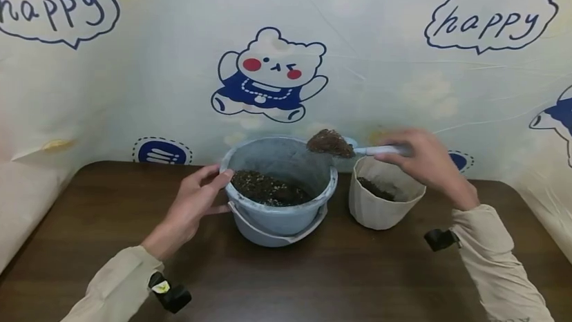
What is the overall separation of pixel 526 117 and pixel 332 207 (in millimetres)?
449

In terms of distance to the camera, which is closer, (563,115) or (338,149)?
(338,149)

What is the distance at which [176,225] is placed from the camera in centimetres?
42.4

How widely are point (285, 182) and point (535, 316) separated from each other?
0.449 meters

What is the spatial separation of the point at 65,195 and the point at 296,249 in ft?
1.571

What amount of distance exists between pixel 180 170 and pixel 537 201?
81.5cm

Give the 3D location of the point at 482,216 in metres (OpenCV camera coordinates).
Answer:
(0.245, 0.077, 0.401)

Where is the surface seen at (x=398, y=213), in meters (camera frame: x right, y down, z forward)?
(0.211, 0.108, 0.612)

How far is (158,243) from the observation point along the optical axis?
413 mm

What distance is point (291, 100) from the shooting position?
0.590m

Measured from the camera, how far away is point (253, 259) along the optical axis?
0.598 metres

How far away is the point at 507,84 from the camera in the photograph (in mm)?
555

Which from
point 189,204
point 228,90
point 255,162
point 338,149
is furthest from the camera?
point 255,162

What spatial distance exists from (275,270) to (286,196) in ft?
0.517

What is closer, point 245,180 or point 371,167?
point 245,180

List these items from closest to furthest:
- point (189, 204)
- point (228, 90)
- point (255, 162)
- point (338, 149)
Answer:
point (189, 204) < point (338, 149) < point (228, 90) < point (255, 162)

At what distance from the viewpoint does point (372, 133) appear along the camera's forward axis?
659mm

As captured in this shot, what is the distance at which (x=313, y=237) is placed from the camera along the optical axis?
63.8 cm

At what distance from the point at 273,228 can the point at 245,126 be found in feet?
0.746

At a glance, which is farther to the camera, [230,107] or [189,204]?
[230,107]

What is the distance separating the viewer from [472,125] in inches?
25.35

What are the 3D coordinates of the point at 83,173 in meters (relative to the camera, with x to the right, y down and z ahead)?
(-0.446, 0.027, 0.754)

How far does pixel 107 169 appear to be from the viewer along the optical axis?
0.761 m
